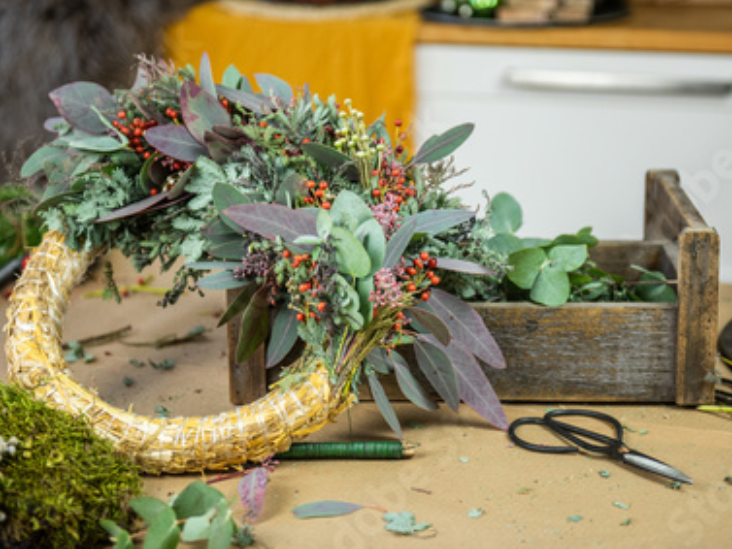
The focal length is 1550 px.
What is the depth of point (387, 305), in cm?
104.7
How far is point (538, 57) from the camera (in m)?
2.212
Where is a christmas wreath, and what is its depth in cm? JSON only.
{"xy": [263, 243], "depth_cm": 107.3}
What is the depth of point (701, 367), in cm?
115.6
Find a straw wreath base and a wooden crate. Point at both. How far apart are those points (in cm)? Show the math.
Straw wreath base: at (138, 429), depth ≈ 105.9 cm
Wooden crate: at (600, 326), depth ≈ 116.0 cm
Gap across the image ≈ 33.8 cm
Depth gap = 116.0 - 105.9 = 10.1 cm
Total distance = √(gap across the image² + depth gap²) = √(33.8² + 10.1²) = 35.3 cm
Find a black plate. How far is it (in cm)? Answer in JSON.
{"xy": [492, 22], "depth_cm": 222.3}
